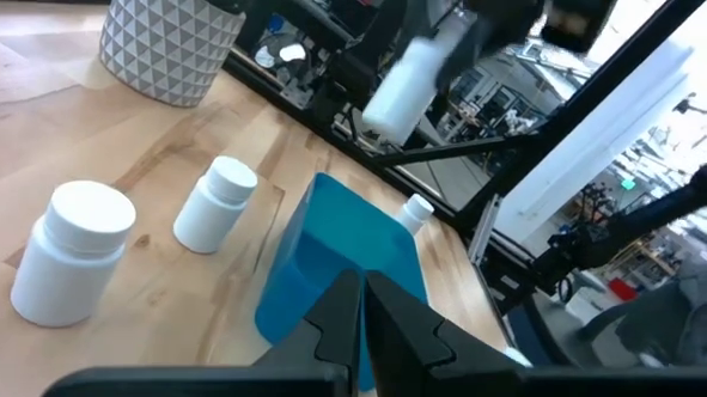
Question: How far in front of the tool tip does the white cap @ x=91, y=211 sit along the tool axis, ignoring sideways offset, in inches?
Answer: about 3.0 inches

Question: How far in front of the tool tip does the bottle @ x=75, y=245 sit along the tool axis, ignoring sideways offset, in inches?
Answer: about 2.7 inches

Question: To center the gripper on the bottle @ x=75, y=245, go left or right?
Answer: left

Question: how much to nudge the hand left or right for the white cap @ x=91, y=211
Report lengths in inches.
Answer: 4.8 inches left

